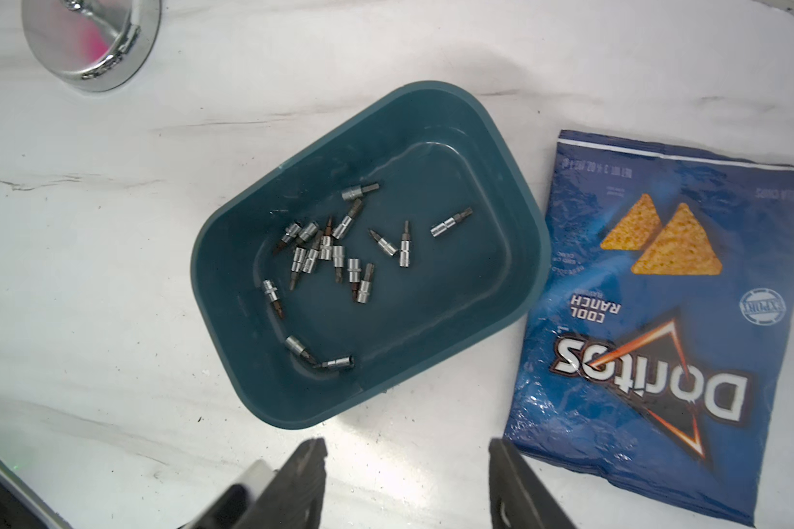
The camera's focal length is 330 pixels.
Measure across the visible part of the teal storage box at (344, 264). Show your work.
Physical span ≈ 24.4 cm
Opposite edges: (210, 335), (519, 172)
Apparent span = sqrt((519 - 210)^2 + (335 - 172)^2) = 349 px
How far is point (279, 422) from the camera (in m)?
0.232
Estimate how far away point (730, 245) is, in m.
0.231
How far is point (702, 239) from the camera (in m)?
0.234
